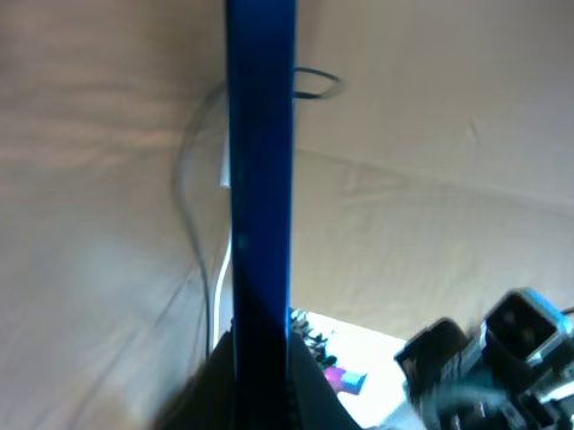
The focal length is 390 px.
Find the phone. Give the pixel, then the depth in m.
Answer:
(261, 179), 0.060 m

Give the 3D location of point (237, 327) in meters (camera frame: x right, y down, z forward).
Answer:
(-0.009, 0.020, 0.067)

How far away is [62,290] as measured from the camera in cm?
26.4

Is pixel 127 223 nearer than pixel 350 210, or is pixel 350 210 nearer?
pixel 127 223

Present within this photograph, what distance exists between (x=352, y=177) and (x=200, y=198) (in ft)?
1.730

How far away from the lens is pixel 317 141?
92.4 cm

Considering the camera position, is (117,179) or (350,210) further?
(350,210)

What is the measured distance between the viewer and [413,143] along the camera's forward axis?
863 millimetres

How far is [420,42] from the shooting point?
0.809 m

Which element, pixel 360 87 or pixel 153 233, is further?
pixel 360 87

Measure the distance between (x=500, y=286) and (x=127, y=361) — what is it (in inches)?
31.88

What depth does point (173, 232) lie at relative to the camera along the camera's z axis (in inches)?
16.44

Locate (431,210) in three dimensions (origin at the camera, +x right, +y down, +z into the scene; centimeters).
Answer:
(32.1, -0.9, 88.8)

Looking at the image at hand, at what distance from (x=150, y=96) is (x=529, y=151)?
77.8 cm

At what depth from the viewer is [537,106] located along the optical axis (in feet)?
2.565

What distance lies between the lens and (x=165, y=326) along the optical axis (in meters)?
0.461

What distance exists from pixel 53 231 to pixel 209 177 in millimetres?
249

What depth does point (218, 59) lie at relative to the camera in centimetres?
41.6
